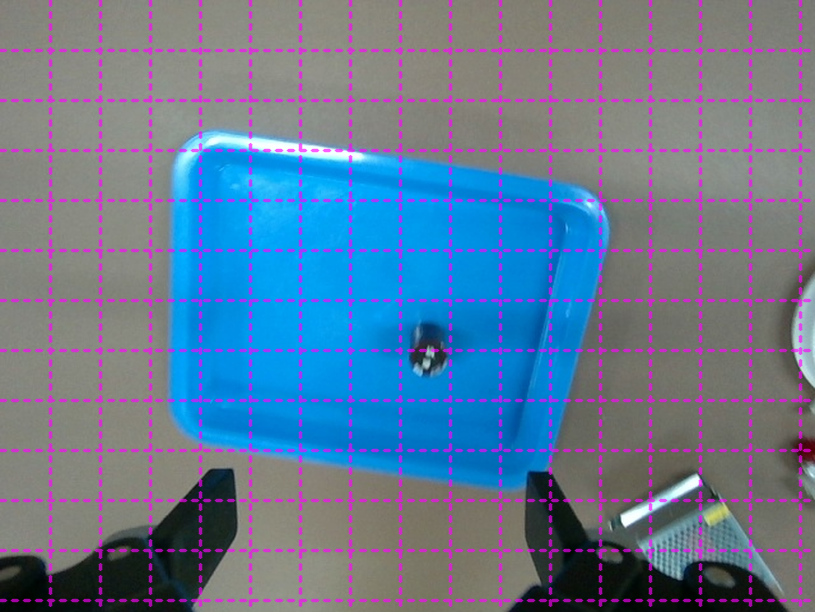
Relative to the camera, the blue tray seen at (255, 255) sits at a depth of 40.8 centimeters.
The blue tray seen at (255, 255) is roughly 33.2 centimeters across.
